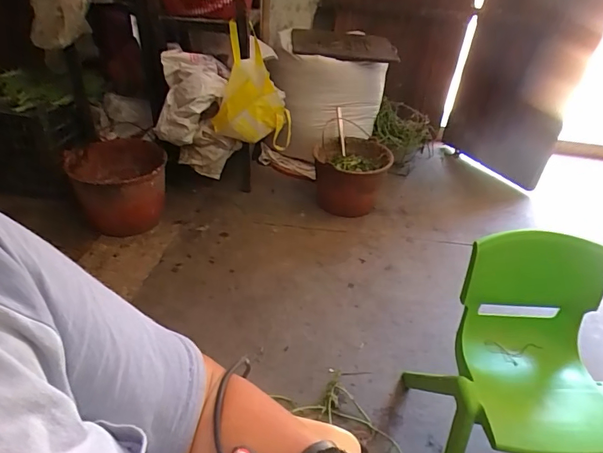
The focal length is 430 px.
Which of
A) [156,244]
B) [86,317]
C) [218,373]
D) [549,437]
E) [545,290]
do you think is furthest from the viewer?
[156,244]

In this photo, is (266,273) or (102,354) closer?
(102,354)

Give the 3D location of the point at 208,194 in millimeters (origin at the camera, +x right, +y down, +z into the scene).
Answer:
(-412, -141, 1902)

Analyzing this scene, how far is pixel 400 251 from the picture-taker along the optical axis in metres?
1.646

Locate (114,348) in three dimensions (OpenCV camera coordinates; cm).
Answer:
(-11.4, 7.5, 26.3)

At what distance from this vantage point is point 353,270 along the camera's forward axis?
152.7 centimetres

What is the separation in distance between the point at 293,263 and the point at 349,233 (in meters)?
0.269

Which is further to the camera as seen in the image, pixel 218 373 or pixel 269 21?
pixel 269 21

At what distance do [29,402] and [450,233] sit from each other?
5.633 ft

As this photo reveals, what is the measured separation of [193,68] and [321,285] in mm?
914

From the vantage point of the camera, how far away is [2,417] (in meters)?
0.183

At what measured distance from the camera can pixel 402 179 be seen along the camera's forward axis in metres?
2.103

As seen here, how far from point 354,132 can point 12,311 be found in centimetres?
191.7

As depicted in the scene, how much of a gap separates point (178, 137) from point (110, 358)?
4.786 ft

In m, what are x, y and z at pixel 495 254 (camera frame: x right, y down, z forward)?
(0.405, 0.059, 0.899)

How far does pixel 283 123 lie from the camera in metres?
1.650

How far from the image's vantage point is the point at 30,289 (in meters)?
0.222

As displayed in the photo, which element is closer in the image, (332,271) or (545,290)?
(545,290)

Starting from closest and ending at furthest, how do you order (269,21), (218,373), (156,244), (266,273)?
(218,373)
(266,273)
(156,244)
(269,21)

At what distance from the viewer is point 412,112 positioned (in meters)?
2.081

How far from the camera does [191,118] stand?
1562 mm

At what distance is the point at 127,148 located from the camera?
1.833 metres

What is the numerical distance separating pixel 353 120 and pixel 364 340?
1.167m
